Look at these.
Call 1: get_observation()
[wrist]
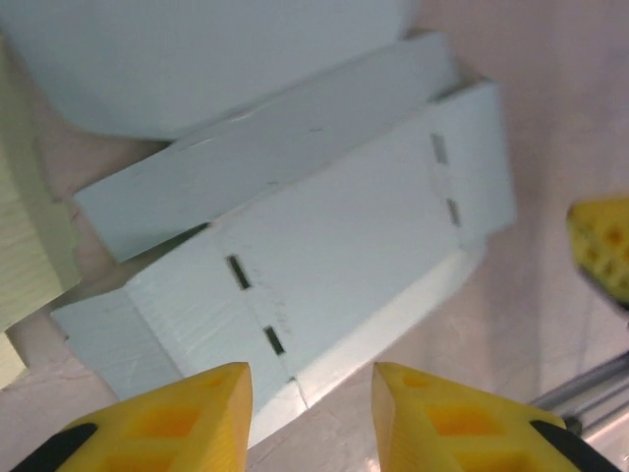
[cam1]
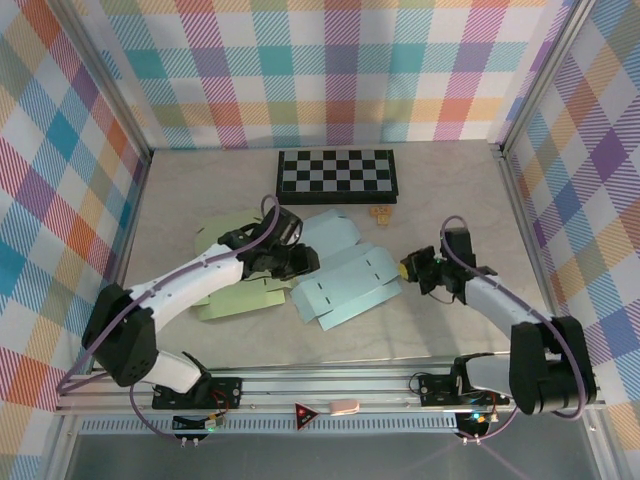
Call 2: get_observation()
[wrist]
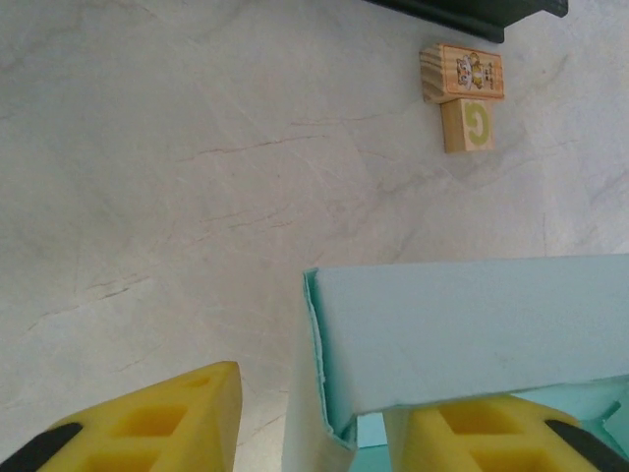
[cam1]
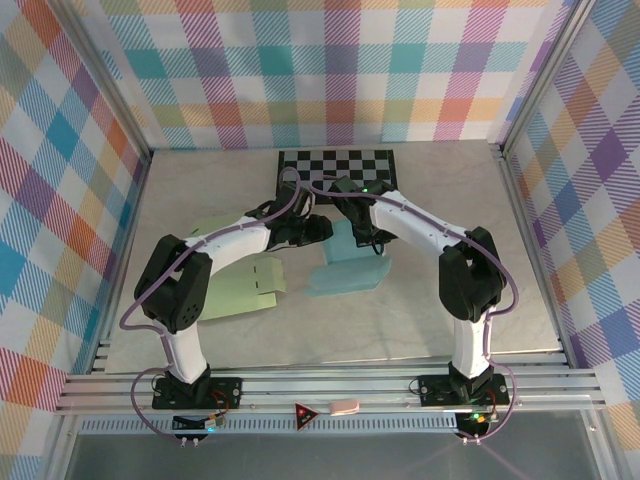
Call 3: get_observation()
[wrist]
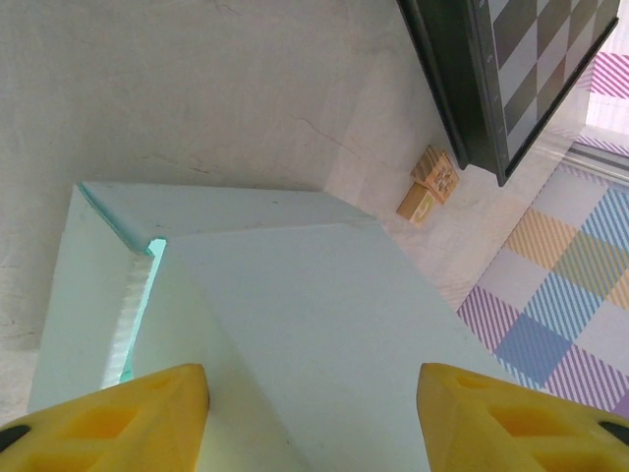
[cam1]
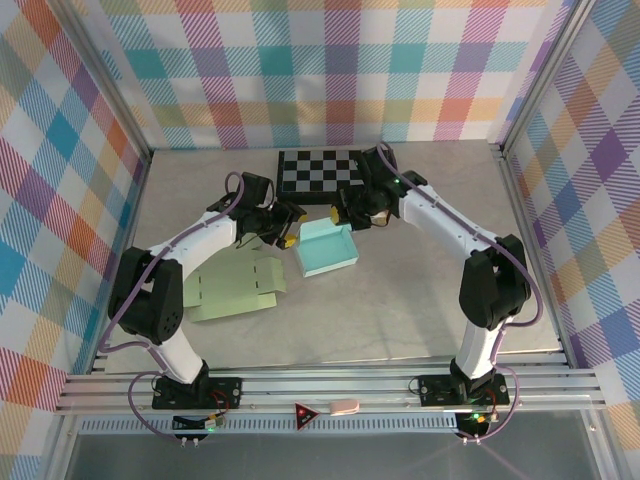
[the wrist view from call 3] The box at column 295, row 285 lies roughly 1.7 inches from the fingertips.
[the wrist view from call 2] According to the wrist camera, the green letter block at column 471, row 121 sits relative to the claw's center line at 1.4 inches up.
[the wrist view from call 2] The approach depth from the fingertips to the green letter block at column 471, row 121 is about 6.4 inches.
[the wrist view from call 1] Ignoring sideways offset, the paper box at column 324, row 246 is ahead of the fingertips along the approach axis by 4.7 inches.
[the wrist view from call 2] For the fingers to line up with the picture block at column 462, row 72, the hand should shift 3.4 inches right.
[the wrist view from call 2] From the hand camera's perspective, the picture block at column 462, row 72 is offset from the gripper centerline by 2.4 inches up.
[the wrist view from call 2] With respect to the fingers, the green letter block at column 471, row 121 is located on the right.
